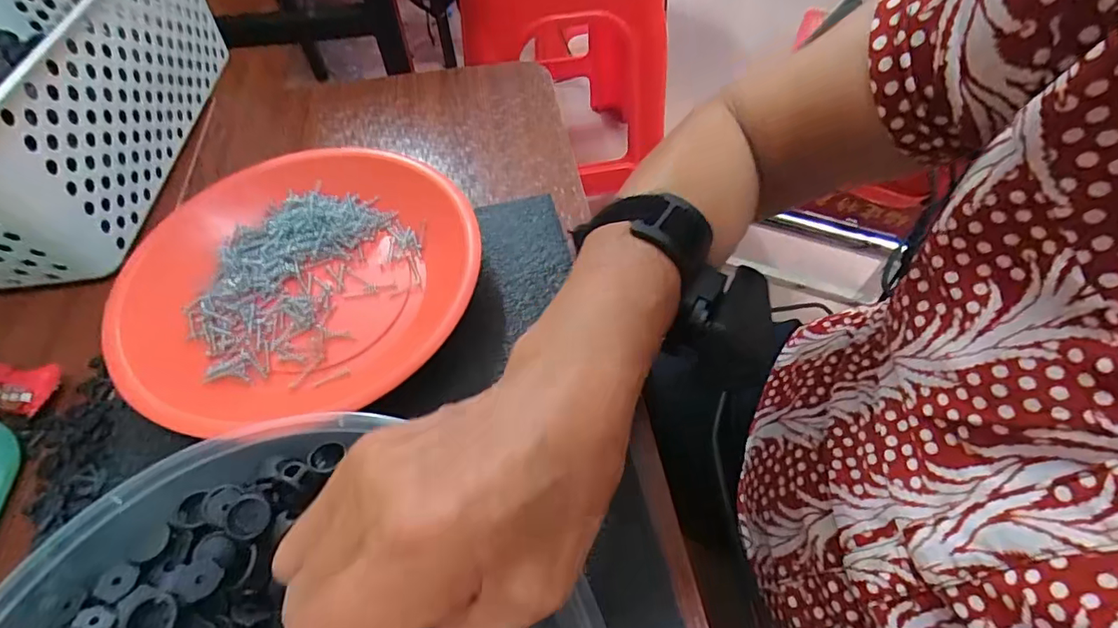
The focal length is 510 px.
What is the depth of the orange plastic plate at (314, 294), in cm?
29.4
